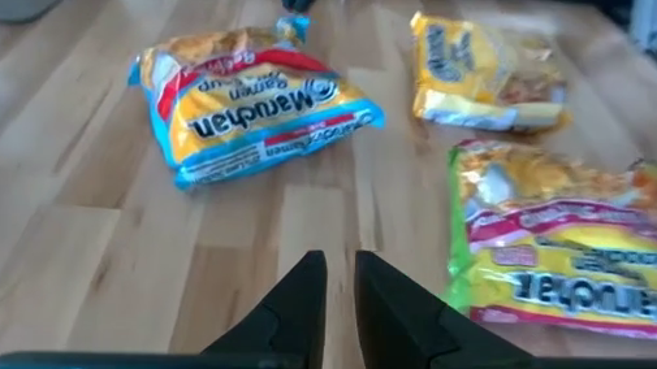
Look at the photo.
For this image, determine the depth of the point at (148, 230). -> Somewhere near 21.8 cm.
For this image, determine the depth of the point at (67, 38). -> Somewhere near 33.9 cm.
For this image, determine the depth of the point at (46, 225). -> Somewhere near 21.1 cm.
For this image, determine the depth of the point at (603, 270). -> Somewhere near 20.2 cm.
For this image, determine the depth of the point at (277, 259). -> Somewhere near 21.7 cm.
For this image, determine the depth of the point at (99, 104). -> Somewhere near 28.5 cm.
